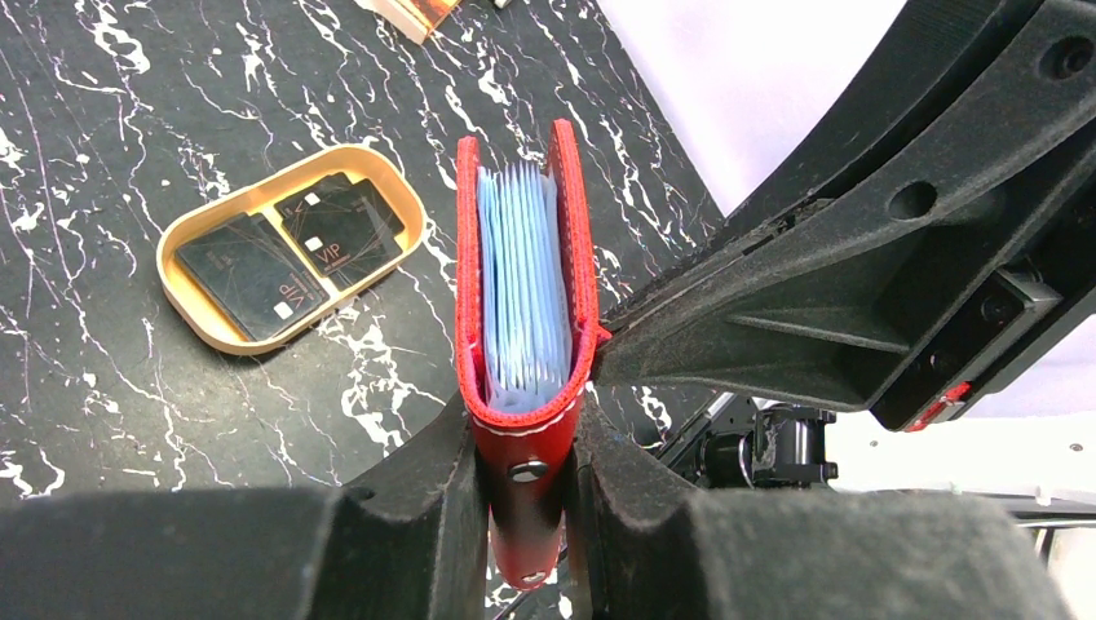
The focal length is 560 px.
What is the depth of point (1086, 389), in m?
0.58
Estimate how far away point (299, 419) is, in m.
0.41
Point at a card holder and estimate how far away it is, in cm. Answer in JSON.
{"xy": [522, 439], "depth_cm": 8.7}
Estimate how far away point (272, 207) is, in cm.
43.0
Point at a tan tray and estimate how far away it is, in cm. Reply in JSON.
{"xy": [352, 160], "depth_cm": 46.2}
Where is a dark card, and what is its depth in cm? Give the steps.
Location: (241, 261)
Endpoints: (215, 229), (291, 323)
Size in the image = √((291 − 215)² + (323 − 229)²) = 121 px
Physical size ≈ 8.4 cm
Distance = focal length × physical size / size in the image = 560 × 8.4 / 121 = 38.9 cm
